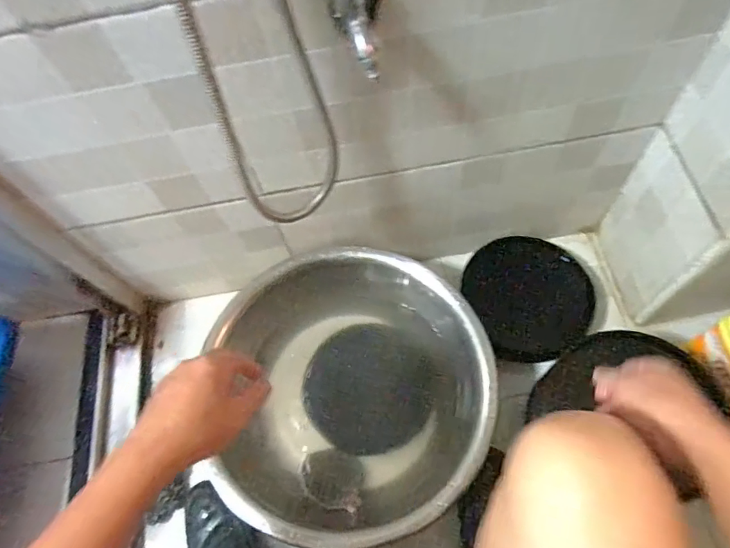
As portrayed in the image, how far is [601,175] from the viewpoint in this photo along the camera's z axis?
2.718 feet

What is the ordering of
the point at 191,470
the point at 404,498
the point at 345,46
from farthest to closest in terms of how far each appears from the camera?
the point at 191,470
the point at 404,498
the point at 345,46

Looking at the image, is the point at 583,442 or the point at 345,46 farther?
the point at 345,46

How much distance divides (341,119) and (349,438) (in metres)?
0.512

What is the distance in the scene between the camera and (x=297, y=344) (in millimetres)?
842

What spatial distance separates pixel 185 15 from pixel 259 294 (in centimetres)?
46.3

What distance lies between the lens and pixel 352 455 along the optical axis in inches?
30.92

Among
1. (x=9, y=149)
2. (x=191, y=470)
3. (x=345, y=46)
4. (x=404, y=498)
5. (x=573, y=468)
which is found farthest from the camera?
(x=191, y=470)

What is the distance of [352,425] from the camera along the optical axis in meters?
0.805

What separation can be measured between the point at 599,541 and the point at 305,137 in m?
0.490

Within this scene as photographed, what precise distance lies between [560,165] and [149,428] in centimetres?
73.7

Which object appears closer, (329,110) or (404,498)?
(329,110)

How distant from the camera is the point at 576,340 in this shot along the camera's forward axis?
823 mm

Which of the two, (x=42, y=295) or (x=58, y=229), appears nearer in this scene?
(x=58, y=229)

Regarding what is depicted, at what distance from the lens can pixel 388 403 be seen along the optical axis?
80.5 centimetres

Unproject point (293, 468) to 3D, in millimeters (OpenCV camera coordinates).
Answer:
(-119, 322, 783)

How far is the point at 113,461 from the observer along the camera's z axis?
35.1 cm

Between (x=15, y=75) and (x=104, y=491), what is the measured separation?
0.538 meters

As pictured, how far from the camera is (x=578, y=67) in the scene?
606 mm

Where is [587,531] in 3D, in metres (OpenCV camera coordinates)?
(0.156, 0.180, 0.331)

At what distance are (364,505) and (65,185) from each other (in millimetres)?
680

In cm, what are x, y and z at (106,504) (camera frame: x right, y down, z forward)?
(-18.8, 16.7, 34.2)

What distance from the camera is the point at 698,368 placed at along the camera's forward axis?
741 millimetres
